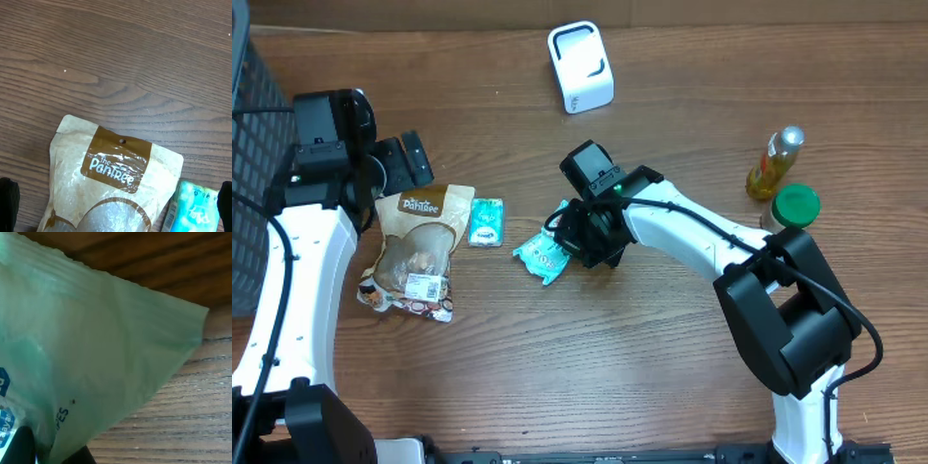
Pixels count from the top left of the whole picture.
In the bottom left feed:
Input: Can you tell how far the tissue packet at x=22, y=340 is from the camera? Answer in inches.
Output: 3.1 inches
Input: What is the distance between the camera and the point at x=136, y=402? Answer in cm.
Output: 8.7 centimetres
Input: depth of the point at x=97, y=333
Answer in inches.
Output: 3.1 inches
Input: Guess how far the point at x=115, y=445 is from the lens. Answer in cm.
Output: 11.4 centimetres
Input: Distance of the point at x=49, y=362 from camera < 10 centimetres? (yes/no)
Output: Yes
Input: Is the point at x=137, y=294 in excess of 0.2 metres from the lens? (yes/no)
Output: No
